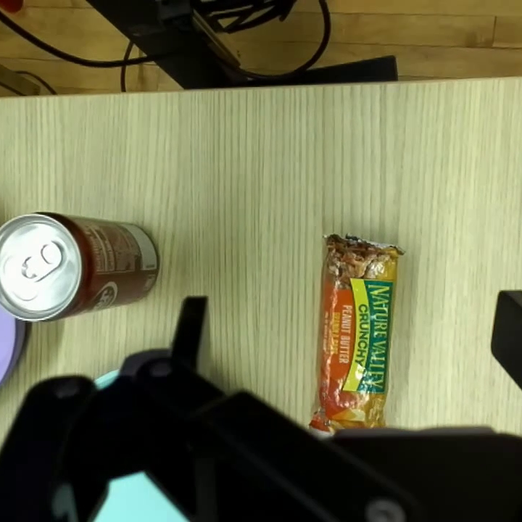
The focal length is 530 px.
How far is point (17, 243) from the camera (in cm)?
27.0
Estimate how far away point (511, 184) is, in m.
0.318
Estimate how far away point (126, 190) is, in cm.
36.8
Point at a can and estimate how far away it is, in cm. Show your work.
Position in the image: (72, 265)
Endpoints: (62, 215), (81, 311)
Size in pixels = sqrt((81 - 62)^2 + (311 - 215)^2) = 98 px
Real size: about 5.0 cm
Distance from the camera = focal length * real size / size in pixels = 530 * 5.0 / 98 = 27.0 cm
